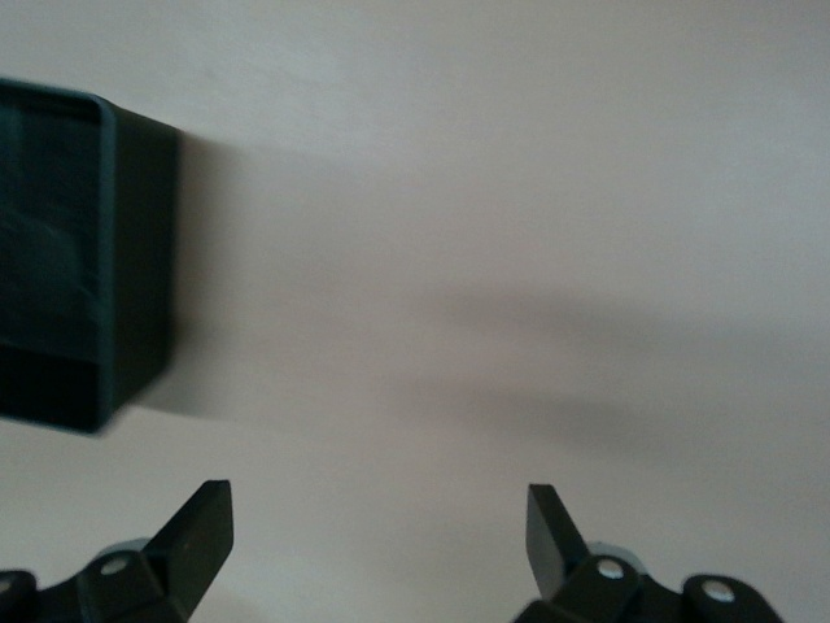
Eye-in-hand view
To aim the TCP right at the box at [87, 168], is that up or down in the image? up
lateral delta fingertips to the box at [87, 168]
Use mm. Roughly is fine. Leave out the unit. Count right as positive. -265
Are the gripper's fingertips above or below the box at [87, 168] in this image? below
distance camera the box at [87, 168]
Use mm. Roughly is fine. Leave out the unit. 418
